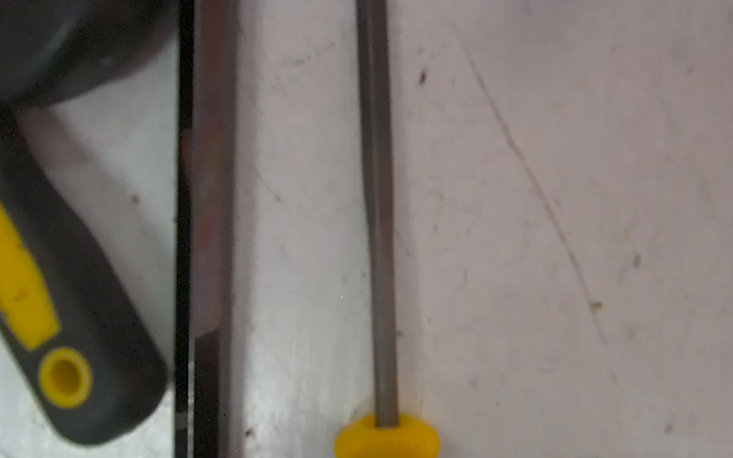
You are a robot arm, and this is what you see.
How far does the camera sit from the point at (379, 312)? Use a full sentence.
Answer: Measured from the camera, the point at (379, 312) is 9.2 cm away.
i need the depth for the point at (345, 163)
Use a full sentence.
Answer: In this image, the depth of the point at (345, 163) is roughly 9.1 cm.
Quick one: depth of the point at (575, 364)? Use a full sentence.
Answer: The point at (575, 364) sits 9.0 cm from the camera.
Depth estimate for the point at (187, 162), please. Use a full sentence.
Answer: The depth of the point at (187, 162) is 8.7 cm.
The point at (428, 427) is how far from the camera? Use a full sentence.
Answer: From where the picture was taken, the point at (428, 427) is about 9.1 cm away.
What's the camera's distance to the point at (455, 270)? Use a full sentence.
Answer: The camera depth at the point at (455, 270) is 9.1 cm.
